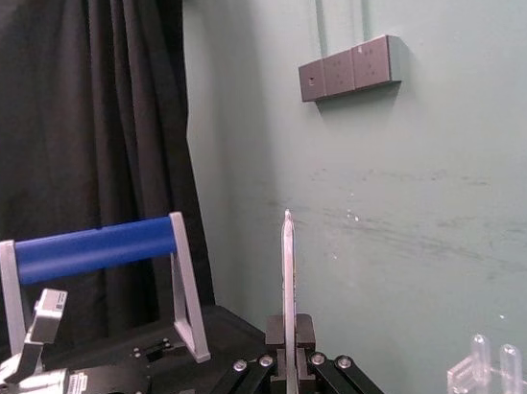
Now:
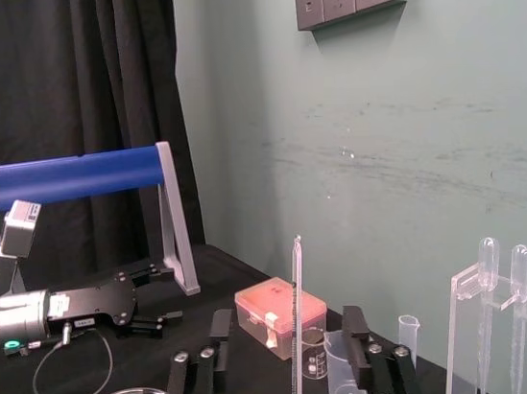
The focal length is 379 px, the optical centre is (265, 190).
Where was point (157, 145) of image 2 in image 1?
[171, 216]
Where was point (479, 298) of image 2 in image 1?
[474, 393]
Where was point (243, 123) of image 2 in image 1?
[251, 181]
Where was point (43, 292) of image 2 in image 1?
[63, 372]
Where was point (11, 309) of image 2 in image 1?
[33, 390]
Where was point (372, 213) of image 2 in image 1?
[378, 275]
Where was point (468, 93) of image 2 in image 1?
[463, 166]
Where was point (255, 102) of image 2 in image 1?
[263, 163]
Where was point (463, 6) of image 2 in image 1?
[453, 88]
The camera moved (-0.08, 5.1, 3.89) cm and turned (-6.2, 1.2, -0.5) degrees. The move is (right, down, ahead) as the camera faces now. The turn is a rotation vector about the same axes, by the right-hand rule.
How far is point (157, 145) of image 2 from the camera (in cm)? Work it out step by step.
In image 1: (171, 216)
Lens distortion: small
With the camera's turn undone = (171, 216) rotated by (6.2, -1.2, 0.5) degrees = (163, 174)
Parallax in y = 174 - 145 = 29 px
Pixels from centre = 174 - 190 = -16 px
Depth = (focal length · move down - pixels from centre · move ahead) / parallax = (379 · 5.1 - (-16) · 3.89) / 29 = (1932.9 - (-62.24)) / 29 = 1995.14 / 29 = 68.8 cm
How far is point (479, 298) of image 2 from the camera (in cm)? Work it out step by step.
In image 1: (474, 393)
Lens distortion: small
With the camera's turn undone = (474, 393) rotated by (6.2, -1.2, 0.5) degrees = (452, 343)
Parallax in y = 343 - 298 = 45 px
Pixels from centre = 343 - 190 = 153 px
Depth = (focal length · move down - pixels from centre · move ahead) / parallax = (379 · 5.1 - 153 · 3.89) / 45 = (1932.9 - 595.17) / 45 = 1337.73 / 45 = 29.7 cm
